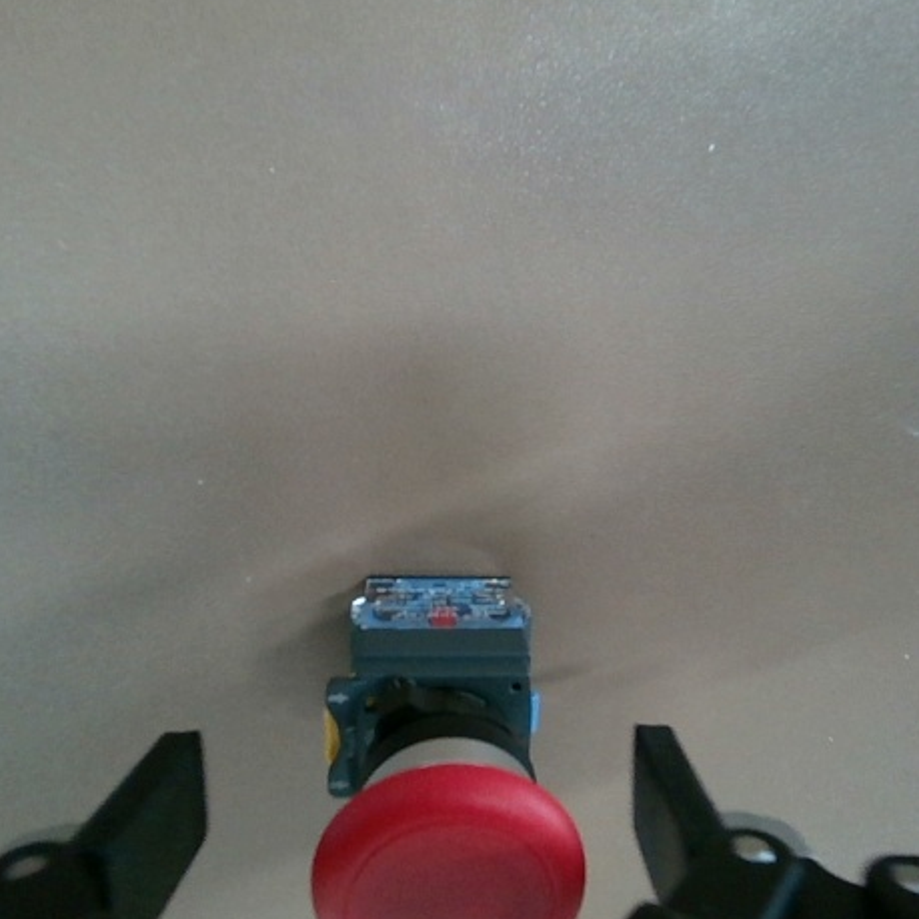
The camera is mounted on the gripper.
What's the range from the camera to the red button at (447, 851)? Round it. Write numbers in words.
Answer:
Ten centimetres.
